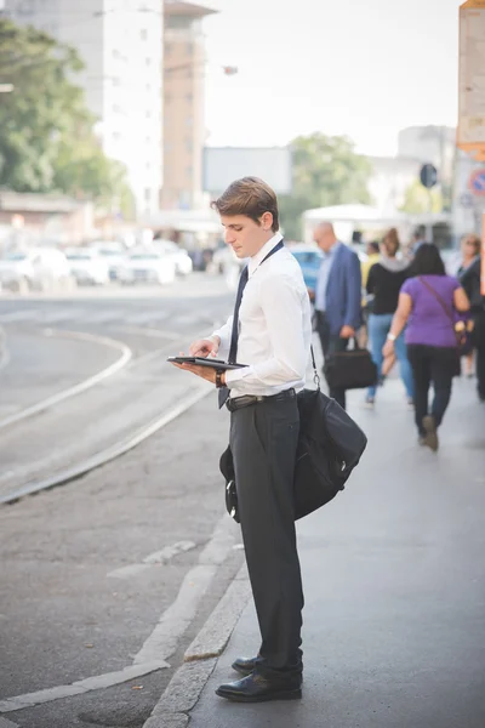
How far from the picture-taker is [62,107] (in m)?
78.3

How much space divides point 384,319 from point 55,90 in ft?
209

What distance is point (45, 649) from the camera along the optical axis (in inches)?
233

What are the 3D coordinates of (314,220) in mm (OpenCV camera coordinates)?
(3856, -7679, 78812)

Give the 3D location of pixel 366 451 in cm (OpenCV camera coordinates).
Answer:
(95, 68, 1133)

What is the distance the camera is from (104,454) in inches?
468

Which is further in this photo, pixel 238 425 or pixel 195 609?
pixel 195 609

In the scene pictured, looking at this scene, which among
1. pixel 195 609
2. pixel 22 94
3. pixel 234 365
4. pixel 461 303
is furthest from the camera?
pixel 22 94

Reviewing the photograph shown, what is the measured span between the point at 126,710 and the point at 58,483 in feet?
17.8

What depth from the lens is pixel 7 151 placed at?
253 ft

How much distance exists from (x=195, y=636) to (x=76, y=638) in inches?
19.5

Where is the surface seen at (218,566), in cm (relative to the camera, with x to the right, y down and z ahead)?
(-12, 105, 766)

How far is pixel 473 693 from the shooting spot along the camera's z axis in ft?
16.3

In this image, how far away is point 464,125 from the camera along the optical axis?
6977 millimetres

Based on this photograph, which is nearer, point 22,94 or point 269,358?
point 269,358

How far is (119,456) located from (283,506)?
690 centimetres

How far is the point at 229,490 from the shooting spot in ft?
17.0

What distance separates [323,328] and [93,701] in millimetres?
7366

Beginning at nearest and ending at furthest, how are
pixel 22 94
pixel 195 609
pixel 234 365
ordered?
1. pixel 234 365
2. pixel 195 609
3. pixel 22 94

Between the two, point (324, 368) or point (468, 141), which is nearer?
point (468, 141)

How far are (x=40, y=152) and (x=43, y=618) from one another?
74.3 metres

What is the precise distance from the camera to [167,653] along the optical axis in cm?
593

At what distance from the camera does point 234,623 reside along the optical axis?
6035 mm
